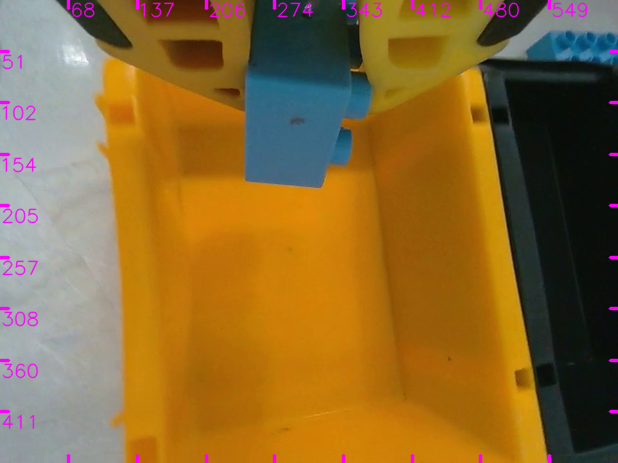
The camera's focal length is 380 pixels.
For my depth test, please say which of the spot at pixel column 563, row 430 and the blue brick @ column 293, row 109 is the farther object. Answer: The spot at pixel column 563, row 430.
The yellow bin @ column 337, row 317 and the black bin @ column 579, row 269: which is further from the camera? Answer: The black bin.
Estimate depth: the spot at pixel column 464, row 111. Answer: 12.8cm.
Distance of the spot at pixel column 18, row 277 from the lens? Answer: 15.8cm.
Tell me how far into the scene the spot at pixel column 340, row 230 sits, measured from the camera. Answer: 19.0cm.
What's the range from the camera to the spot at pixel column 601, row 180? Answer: 20.4cm.
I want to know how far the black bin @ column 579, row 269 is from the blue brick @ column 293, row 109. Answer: 22.6cm.
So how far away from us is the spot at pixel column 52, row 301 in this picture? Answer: 16.0cm.
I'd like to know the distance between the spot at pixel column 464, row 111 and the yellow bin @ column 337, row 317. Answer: 10.7cm.
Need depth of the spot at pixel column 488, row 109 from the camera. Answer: 13.3cm.
